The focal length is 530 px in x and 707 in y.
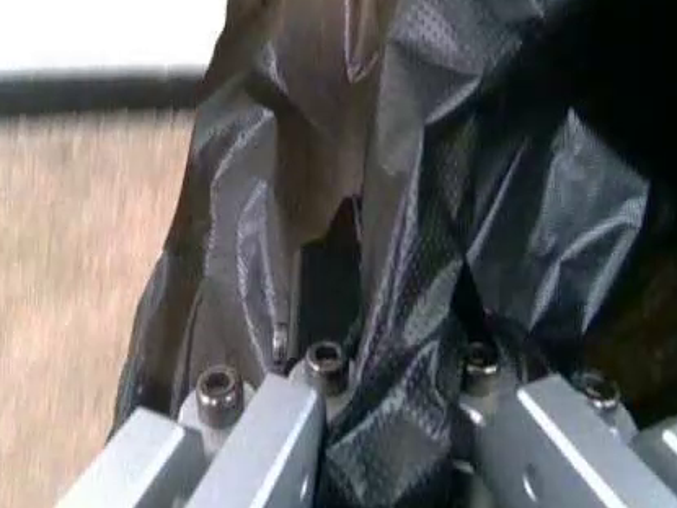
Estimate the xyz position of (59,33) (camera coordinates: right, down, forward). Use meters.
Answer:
(-0.246, -0.146, 0.453)

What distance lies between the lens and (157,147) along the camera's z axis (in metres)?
0.522

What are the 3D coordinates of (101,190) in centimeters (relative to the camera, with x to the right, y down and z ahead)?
(-22.4, -4.5, 49.3)

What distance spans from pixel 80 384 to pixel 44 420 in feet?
0.103

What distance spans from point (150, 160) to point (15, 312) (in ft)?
0.519

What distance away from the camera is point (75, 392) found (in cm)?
41.6

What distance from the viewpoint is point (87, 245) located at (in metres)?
0.468

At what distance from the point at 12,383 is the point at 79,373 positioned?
5.0 cm

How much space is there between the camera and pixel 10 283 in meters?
0.443

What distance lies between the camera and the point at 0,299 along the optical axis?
436 millimetres

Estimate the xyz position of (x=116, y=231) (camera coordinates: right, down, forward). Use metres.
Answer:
(-0.203, -0.016, 0.479)

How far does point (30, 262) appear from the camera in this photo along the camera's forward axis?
453mm

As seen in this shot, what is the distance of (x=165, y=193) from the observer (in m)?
0.503

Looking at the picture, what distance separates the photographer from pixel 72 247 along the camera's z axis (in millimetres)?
465

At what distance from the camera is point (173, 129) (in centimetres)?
53.4
